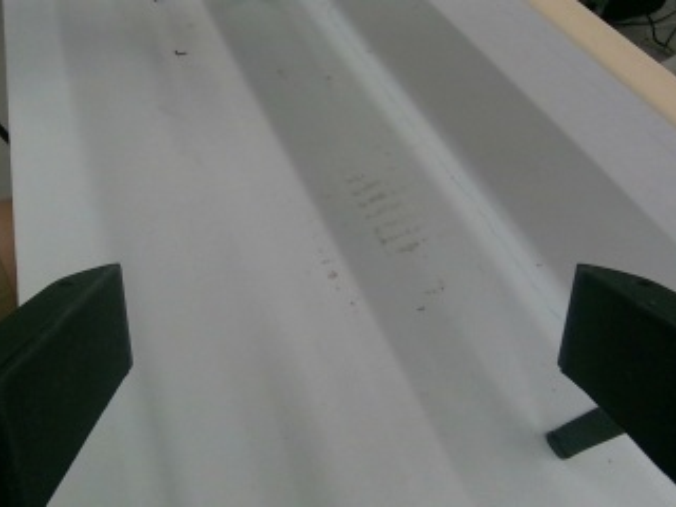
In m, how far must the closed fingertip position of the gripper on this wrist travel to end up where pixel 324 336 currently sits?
0.155

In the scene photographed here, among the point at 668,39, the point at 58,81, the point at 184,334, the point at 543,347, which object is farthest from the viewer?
the point at 668,39

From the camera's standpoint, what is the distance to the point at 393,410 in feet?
0.799

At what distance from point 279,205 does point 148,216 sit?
87 mm

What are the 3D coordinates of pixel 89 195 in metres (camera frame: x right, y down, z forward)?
(-0.169, -0.040, 0.299)

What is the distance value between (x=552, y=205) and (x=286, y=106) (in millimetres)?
214

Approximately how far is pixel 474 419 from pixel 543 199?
175 mm

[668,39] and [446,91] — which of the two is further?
[668,39]

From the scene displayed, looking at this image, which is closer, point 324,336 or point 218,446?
point 218,446

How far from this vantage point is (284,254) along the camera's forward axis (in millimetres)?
291

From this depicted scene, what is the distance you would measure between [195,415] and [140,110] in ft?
0.803

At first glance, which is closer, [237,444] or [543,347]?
[237,444]

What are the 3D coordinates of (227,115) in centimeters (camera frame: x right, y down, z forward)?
(-8.8, -11.0, 35.7)

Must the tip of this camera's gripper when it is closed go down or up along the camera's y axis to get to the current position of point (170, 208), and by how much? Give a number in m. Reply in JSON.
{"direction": "up", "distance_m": 0.037}

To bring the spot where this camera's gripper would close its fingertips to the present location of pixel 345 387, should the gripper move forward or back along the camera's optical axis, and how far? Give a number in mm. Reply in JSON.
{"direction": "forward", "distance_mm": 135}

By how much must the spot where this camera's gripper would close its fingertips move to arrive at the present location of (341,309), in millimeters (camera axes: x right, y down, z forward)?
(2, 27, 160)

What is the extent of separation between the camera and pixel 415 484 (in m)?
0.225

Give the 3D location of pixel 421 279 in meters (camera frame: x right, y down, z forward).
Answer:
(0.051, 0.016, 0.291)

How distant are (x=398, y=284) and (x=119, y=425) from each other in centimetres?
17.4

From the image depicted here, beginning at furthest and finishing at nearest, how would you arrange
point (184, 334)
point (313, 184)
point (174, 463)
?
point (313, 184) → point (184, 334) → point (174, 463)

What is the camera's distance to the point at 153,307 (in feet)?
0.852

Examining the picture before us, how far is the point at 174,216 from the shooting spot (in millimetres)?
297

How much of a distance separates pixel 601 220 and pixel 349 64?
238mm

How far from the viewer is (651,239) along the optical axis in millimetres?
330

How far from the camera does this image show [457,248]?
1.012 feet

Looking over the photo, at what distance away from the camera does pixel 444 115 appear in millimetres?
384

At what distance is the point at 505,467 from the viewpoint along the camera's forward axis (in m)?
0.235
